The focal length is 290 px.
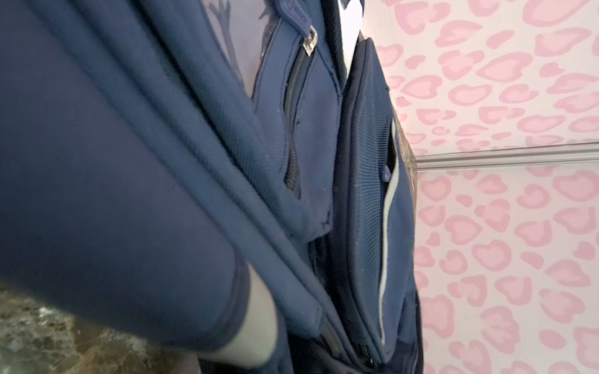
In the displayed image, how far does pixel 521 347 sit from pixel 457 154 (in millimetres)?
429

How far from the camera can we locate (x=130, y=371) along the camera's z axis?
0.503 feet

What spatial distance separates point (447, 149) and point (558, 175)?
22.0cm

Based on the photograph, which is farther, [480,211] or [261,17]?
[480,211]

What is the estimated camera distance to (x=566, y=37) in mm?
548

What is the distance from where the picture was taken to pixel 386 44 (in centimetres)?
58.3

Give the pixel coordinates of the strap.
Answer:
(38, 116)

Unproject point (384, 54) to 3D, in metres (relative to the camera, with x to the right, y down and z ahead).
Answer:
(0.158, -0.244, 0.606)

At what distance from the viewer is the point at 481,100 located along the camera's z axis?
697 millimetres

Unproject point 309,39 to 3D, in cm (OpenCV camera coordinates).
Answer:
(0.4, -7.3, 15.6)

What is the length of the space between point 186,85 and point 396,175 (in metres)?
0.194

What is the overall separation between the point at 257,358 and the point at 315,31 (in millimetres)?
165

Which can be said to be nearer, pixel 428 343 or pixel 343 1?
pixel 343 1

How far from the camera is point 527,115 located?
72.3cm

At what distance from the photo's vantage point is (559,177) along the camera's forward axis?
811mm

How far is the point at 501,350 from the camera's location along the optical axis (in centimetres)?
74.6

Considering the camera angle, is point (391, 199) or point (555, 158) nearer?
point (391, 199)

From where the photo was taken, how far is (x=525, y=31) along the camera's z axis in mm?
544
